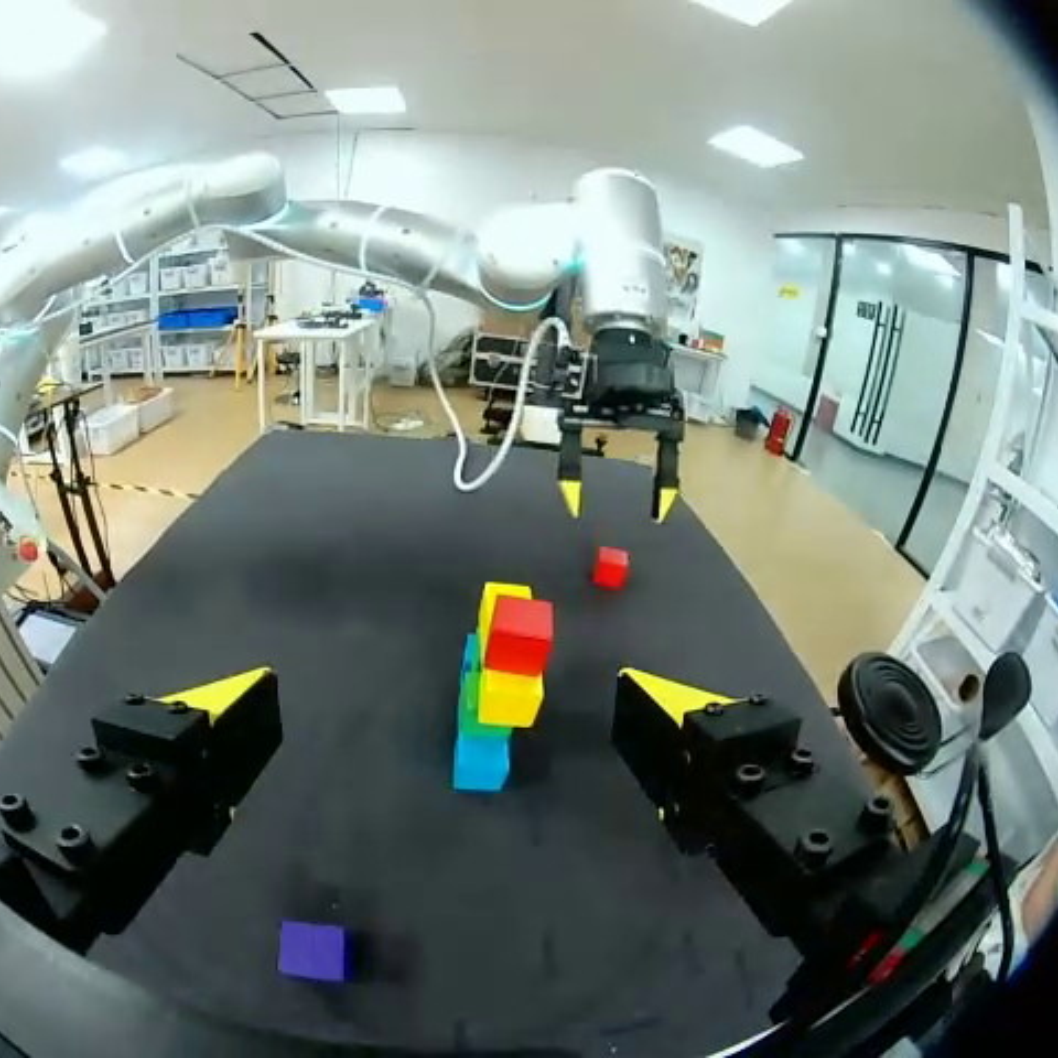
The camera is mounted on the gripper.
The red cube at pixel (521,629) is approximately 0.030 m in width.
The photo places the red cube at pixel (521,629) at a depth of 0.222 m.
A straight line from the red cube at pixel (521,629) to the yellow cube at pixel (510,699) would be 0.040 m long.
